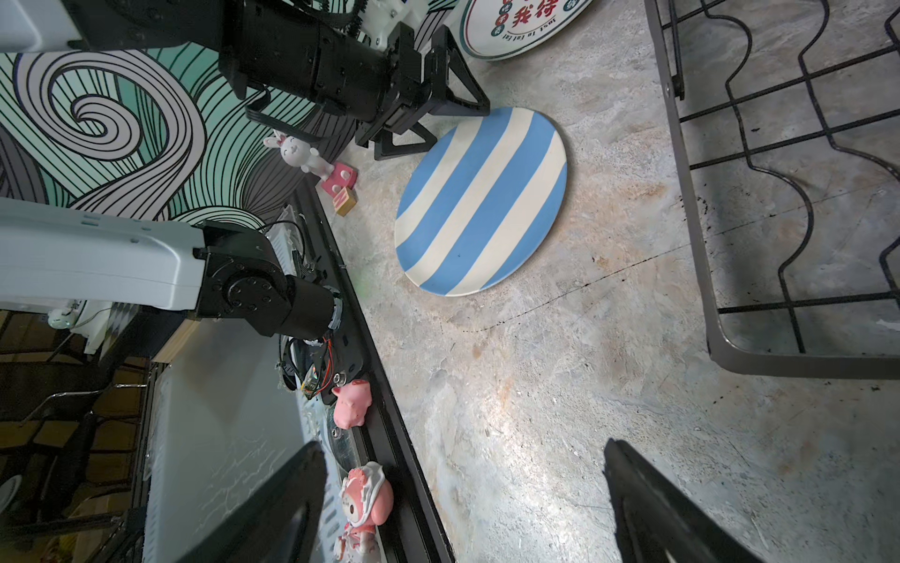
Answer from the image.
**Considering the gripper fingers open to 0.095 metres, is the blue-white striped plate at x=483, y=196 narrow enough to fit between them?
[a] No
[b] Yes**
[a]

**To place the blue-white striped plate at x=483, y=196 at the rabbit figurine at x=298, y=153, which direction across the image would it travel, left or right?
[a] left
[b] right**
[a]

